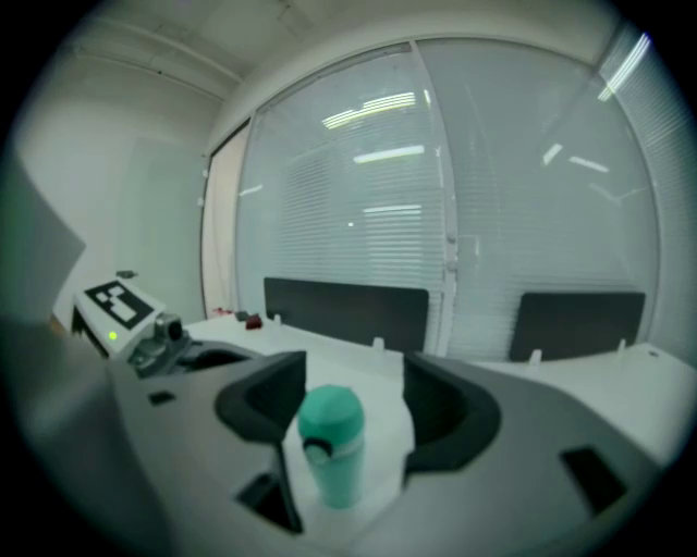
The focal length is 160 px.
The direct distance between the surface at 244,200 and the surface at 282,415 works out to 1275 mm.
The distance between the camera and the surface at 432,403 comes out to 60 mm.
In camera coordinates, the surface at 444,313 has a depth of 496 mm.
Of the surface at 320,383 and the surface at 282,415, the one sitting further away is the surface at 320,383.
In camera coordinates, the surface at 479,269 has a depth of 454 mm.
